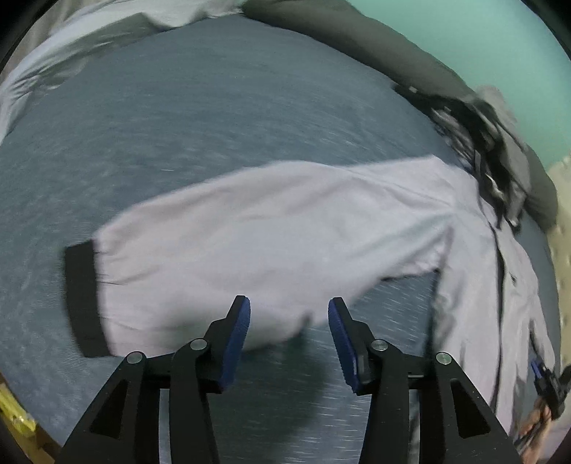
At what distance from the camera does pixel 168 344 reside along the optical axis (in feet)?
0.415

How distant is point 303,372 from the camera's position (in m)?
0.145

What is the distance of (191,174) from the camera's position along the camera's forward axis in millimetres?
191

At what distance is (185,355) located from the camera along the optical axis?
2.56 inches

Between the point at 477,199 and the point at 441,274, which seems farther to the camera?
the point at 477,199

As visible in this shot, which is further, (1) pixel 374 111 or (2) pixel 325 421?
(1) pixel 374 111

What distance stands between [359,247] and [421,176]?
17.3 centimetres

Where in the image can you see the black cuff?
(82, 300)

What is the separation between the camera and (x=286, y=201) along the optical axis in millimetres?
195

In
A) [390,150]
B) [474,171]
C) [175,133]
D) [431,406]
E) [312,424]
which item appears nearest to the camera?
[431,406]

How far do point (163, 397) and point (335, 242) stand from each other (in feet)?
0.624

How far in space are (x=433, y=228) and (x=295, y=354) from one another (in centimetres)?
22.3

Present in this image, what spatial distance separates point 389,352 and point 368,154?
0.873ft

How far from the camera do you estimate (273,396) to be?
0.131m

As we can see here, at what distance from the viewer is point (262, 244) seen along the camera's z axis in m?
0.178

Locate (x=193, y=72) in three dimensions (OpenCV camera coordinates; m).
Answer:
(-0.148, -0.257, 0.271)

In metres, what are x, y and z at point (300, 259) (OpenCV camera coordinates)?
(0.012, 0.022, 0.178)

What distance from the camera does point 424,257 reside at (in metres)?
0.225
